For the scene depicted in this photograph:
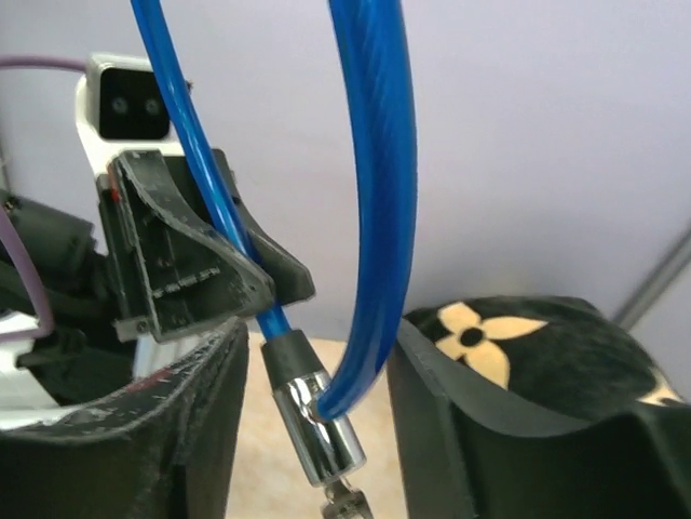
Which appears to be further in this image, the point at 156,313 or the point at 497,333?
the point at 497,333

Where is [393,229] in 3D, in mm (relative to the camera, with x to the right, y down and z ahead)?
(10, -6, 101)

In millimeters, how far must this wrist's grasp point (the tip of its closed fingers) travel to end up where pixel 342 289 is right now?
621

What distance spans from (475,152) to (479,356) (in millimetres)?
271

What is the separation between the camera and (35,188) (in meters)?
0.608

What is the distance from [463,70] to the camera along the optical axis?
56.7cm

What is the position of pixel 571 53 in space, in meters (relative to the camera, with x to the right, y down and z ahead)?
(0.272, -0.247, 0.566)

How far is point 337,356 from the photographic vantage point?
29.47 inches

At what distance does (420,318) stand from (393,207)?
0.620 metres

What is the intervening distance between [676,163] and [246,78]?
2.003 ft

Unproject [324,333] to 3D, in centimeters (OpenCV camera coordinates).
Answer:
(-3.8, 13.2, 83.0)

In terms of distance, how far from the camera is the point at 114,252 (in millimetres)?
239

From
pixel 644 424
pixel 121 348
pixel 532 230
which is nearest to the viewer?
pixel 644 424

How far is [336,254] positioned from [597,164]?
0.396m

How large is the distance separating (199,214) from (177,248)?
0.021 m

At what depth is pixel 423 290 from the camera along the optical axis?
78.7 centimetres

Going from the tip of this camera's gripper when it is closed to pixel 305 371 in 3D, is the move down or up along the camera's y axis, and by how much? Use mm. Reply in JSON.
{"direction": "down", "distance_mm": 23}

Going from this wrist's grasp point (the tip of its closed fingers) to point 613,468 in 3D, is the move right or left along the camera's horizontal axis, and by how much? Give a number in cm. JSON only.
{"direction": "right", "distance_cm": 3.0}

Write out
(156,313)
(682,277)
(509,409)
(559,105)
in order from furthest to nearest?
(682,277) > (559,105) > (156,313) > (509,409)

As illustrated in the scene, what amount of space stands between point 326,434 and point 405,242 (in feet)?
0.333

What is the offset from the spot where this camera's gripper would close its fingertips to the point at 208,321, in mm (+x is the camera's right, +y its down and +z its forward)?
(-55, 7, 64)

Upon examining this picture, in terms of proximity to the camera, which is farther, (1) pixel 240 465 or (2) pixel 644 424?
(1) pixel 240 465

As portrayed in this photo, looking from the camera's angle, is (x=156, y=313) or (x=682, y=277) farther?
(x=682, y=277)

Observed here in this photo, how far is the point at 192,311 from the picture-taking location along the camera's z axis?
0.221 metres

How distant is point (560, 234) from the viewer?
2.424 feet

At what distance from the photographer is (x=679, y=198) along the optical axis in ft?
2.350

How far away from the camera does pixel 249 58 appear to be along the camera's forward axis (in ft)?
1.754
